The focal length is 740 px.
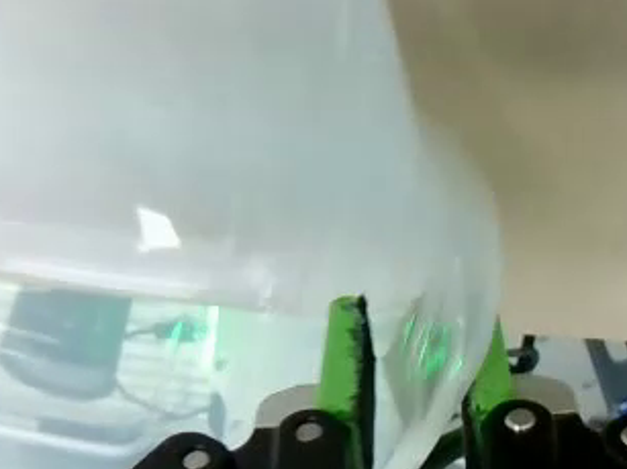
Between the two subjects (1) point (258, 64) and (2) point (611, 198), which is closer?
(1) point (258, 64)

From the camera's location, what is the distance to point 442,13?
0.175 m

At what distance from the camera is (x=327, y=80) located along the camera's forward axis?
192 millimetres

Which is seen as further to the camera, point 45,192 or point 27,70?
point 45,192

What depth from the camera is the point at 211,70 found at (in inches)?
7.52

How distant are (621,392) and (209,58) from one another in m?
1.412

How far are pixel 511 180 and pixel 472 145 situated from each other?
0.067ft

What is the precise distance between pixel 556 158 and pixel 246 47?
97mm

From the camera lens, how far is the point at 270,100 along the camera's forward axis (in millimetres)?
197

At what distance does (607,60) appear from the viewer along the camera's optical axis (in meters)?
0.182

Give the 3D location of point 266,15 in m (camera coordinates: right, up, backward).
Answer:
(-0.012, 0.054, -0.178)

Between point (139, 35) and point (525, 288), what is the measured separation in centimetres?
16.6

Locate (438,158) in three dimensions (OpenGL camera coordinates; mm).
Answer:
(36, 22, -213)

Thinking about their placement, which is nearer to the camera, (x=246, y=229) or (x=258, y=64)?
(x=258, y=64)

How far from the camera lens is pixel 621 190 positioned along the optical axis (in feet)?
0.728

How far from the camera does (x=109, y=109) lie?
0.205m

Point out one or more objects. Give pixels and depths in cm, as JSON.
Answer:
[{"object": "tub", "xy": [50, 78], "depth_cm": 19.8}]

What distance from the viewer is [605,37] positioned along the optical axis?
0.176 meters
